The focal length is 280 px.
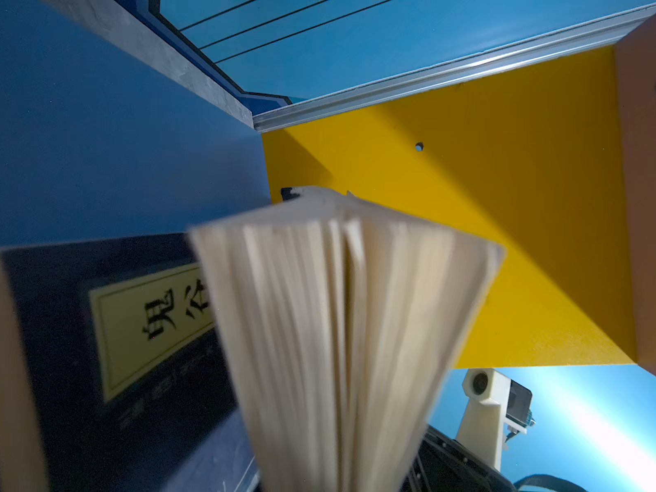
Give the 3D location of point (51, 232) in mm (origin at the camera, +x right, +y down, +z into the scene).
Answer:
(-82, -4, 80)

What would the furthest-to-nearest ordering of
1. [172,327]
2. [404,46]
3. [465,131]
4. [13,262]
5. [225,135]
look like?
[404,46], [465,131], [225,135], [172,327], [13,262]

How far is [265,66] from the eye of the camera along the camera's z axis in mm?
439

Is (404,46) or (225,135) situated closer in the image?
(225,135)

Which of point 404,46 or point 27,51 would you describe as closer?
point 27,51

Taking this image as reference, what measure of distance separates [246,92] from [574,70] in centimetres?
47.4

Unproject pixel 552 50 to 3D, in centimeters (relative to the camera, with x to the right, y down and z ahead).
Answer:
(39.5, -32.1, 48.7)

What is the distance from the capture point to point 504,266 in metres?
0.205

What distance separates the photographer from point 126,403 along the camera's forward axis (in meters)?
0.083

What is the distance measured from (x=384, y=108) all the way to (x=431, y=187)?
0.067m

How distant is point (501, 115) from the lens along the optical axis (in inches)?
7.73

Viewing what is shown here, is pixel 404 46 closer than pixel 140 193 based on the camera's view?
No

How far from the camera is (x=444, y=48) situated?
46.9cm

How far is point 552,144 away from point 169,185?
0.241m

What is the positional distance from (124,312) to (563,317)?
25.8cm

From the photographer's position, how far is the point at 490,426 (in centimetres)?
24.8

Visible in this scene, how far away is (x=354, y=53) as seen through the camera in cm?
44.4

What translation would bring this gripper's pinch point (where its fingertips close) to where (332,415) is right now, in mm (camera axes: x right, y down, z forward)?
(4, -14, -33)

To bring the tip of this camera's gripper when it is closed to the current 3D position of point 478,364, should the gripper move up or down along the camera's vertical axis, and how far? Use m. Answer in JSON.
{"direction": "down", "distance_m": 0.035}

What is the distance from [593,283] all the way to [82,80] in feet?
0.976

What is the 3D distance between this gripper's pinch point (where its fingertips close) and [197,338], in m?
0.056

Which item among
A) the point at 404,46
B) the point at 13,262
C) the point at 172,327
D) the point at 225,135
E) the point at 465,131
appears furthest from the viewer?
the point at 404,46

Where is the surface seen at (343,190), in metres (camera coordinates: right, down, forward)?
(0.012, -0.042, 0.225)

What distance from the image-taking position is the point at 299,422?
61 millimetres

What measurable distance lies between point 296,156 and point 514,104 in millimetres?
163

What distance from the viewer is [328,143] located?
0.733 ft

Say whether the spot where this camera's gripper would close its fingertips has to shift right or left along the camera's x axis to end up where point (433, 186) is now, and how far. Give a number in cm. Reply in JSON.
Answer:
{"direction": "right", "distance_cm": 8.2}
